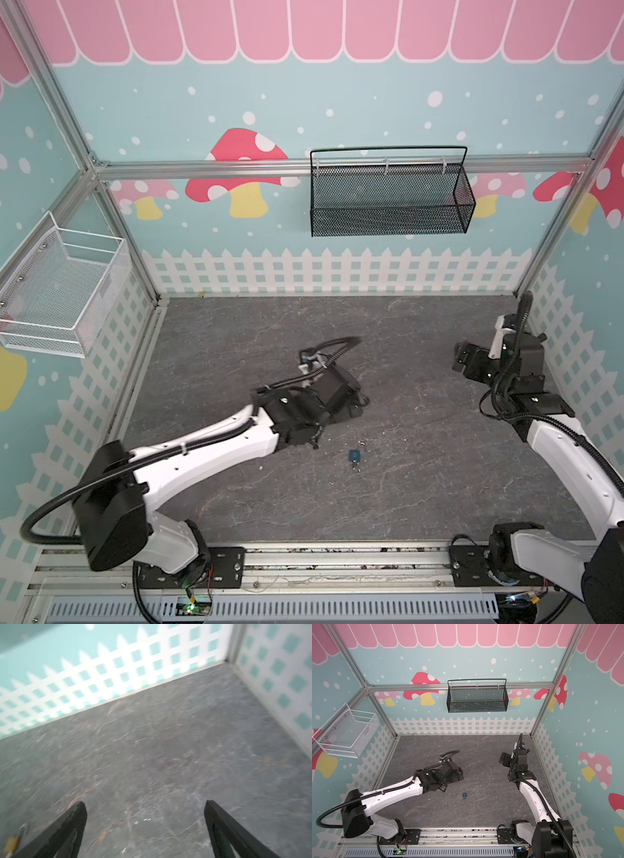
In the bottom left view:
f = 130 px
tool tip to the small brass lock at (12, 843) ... 41.5 cm.
